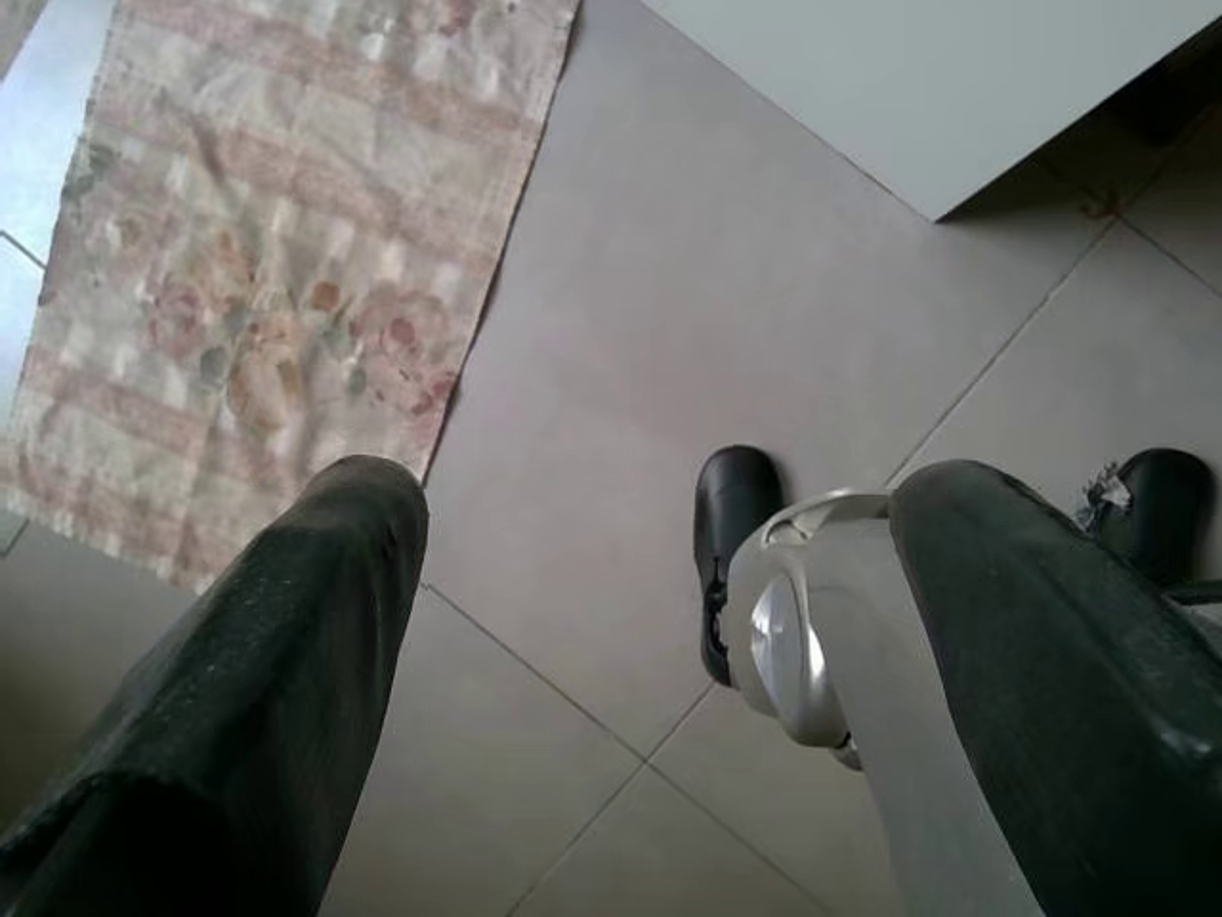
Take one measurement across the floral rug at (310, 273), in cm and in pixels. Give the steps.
True size ≈ 38.2 cm
Opposite edges: (61, 204), (477, 320)
Size in pixels = √((477 - 61)² + (320 - 204)²) = 432 px
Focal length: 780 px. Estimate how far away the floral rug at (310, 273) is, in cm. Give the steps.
Distance = focal length × true size / size in pixels = 780 × 38.2 / 432 = 69.0 cm
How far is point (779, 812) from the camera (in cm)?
66.2
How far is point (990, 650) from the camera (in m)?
0.079
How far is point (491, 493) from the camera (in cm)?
65.6
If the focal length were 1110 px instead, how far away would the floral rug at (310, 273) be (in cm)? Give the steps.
Distance = focal length × true size / size in pixels = 1110 × 38.2 / 432 = 98.2 cm
